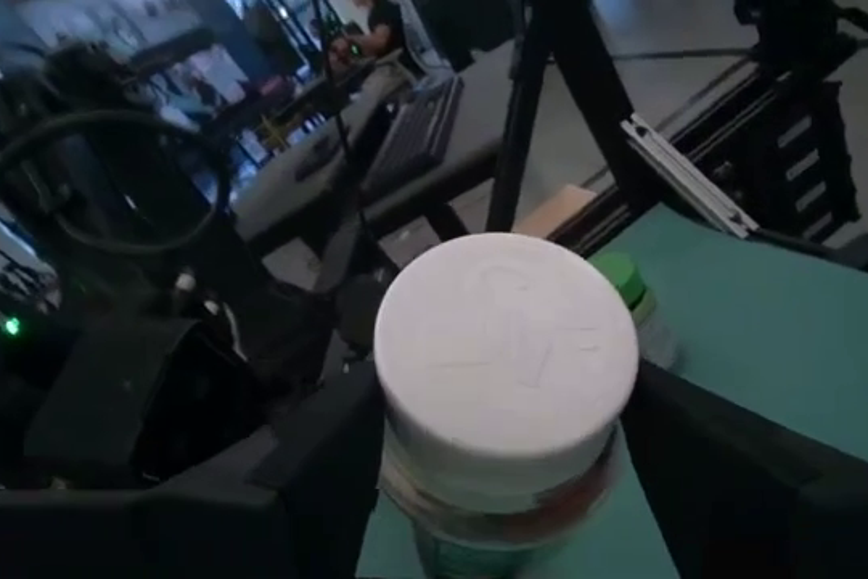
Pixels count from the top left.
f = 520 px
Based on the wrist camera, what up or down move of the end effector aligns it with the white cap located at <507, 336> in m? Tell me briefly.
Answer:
Shift 0.016 m up to line up.
